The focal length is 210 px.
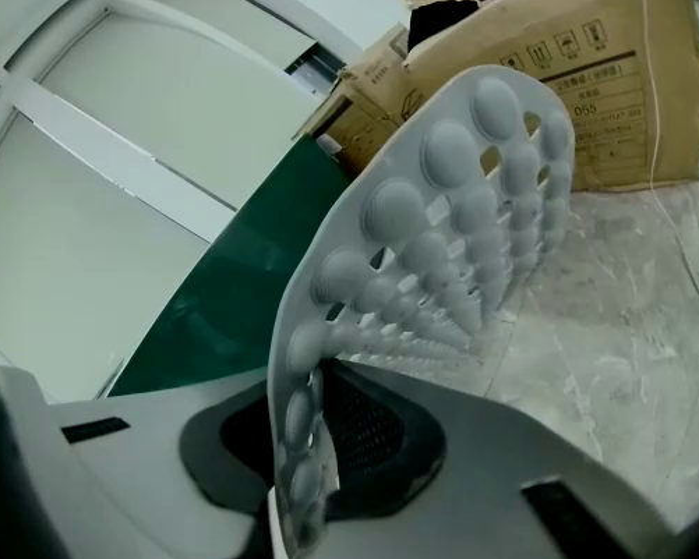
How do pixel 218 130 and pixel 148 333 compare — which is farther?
pixel 218 130

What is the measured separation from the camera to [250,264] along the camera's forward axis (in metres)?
0.478

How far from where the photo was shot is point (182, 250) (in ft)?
3.248

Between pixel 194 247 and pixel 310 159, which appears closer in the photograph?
pixel 310 159

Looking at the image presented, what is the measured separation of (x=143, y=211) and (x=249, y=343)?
3.636ft

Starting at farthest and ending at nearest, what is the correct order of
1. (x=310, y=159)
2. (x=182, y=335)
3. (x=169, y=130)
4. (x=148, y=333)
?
(x=169, y=130) > (x=310, y=159) > (x=182, y=335) > (x=148, y=333)

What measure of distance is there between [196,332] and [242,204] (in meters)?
0.854

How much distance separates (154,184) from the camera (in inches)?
28.36

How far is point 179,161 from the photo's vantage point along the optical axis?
0.798 meters

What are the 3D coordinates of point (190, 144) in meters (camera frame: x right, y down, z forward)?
(-0.851, -0.727, 0.809)

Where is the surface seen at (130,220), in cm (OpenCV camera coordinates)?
(-122.4, -30.2, 78.8)

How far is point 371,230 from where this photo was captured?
0.075m

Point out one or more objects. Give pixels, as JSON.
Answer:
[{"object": "mat", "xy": [459, 205]}]

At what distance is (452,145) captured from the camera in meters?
0.060

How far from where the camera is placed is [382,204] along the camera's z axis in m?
0.069

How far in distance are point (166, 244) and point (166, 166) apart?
0.445 m

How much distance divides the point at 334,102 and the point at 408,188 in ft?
2.367

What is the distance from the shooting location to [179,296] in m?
0.366
